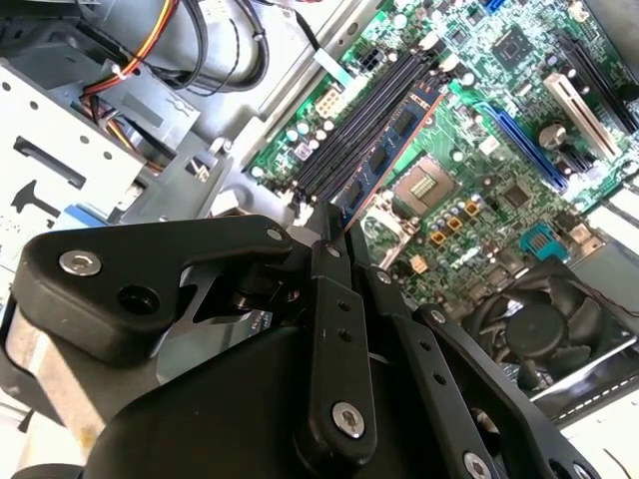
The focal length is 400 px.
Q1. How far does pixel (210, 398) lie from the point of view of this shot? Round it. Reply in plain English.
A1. It's roughly 6 cm from the lens.

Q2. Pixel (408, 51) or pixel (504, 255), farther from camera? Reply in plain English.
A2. Pixel (504, 255) is further.

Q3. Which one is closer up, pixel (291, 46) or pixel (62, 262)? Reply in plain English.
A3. Should be pixel (62, 262).

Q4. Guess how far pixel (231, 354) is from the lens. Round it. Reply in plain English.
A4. The depth is 7 cm.

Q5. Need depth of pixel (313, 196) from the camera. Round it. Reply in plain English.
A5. Pixel (313, 196) sits about 32 cm away.

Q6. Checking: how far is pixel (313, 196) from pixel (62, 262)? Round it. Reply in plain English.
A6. The distance is about 26 cm.

